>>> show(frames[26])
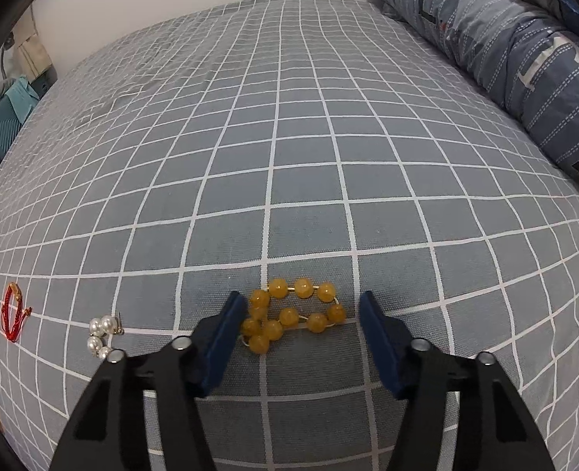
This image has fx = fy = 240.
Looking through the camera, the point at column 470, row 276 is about 11.3 cm away.
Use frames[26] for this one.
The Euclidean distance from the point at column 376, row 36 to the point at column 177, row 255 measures 59.5 cm.
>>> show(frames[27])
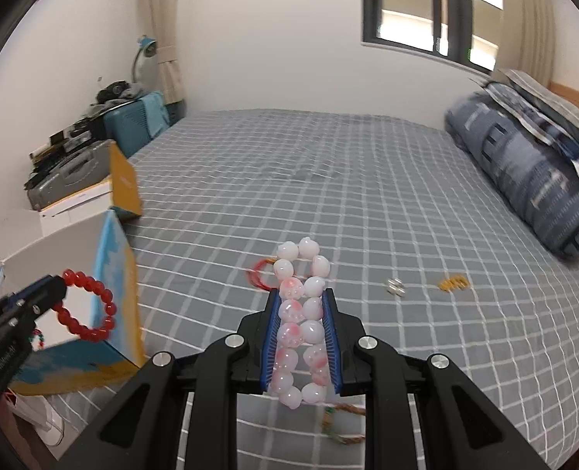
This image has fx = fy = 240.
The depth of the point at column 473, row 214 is 49.1 cm.
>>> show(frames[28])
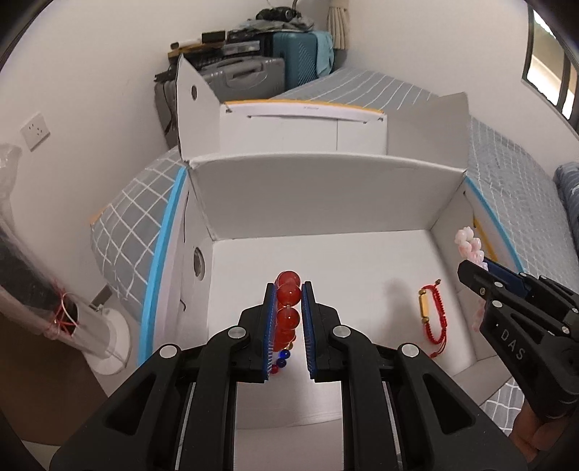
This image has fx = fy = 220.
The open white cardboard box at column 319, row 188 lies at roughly 22.6 cm from the camera.
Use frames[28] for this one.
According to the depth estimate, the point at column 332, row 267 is 26.2 cm from the camera.
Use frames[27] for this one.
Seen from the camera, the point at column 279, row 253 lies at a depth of 12.6 cm.
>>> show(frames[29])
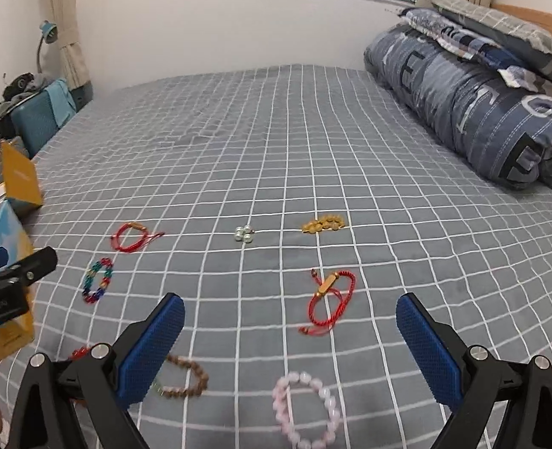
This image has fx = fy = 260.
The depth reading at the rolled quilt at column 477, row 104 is 40.8 cm.
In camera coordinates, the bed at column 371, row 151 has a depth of 56.0 cm.
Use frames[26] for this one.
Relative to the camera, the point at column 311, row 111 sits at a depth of 21.3 cm.
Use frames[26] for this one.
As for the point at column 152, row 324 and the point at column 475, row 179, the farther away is the point at column 475, row 179.
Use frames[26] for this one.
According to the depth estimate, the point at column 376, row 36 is 38.6 cm from the camera.
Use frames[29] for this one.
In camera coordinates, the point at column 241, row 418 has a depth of 18.9 cm.
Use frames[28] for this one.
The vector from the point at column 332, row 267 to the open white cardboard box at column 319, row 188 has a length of 9.6 cm.
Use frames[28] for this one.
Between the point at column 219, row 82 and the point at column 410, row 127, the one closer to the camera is the point at column 410, row 127.
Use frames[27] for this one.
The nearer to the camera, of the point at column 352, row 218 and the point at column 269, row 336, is the point at column 269, row 336.
